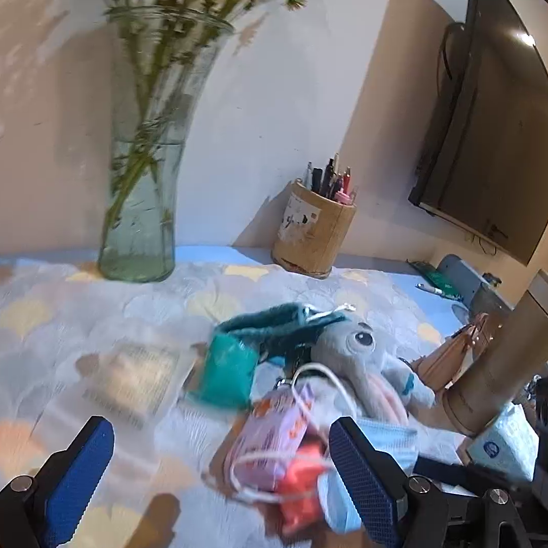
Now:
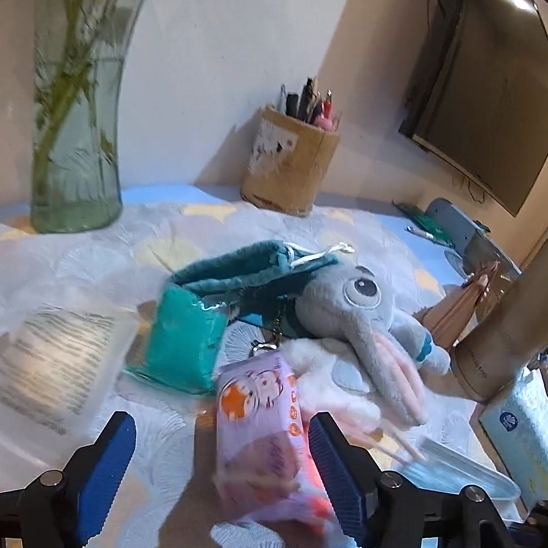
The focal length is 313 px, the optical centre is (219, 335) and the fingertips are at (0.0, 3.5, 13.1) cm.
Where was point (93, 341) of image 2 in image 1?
[165, 368]
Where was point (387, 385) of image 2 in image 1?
[376, 412]
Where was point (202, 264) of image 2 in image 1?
[244, 317]
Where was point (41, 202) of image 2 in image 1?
[108, 252]
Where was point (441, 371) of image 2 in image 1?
[426, 405]
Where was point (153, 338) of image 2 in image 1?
[206, 370]
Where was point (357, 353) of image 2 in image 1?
[354, 388]
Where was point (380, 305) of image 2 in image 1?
[374, 352]
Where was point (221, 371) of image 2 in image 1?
[252, 398]
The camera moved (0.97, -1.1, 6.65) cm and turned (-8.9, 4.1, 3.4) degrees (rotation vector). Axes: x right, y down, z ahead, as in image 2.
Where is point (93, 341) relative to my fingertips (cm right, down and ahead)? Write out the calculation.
Match in image 1: (165, 368)
Lens distortion: too large to triangulate
Depth by eye: about 14.3 cm
Right of the camera: about -6.1 cm
Down from the camera: about 0.3 cm
From the fingertips = (right, down, depth) - fingertips = (-6.1, 0.3, 14.3) - (0.0, 3.5, 13.1) = (-6.1, -3.2, 1.2) cm
Is that point where the fingertips would close? no
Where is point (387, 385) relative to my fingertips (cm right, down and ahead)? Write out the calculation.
Match in image 1: (376, 412)
Lens distortion: too large to triangulate
Depth by eye: about 15.2 cm
Right of the camera: about 9.2 cm
Down from the camera: about 2.8 cm
From the fingertips = (right, down, depth) - fingertips = (9.2, 2.8, 15.2) - (0.0, 3.5, 13.1) = (9.2, -0.7, 2.1) cm
Is that point where the fingertips would close? no
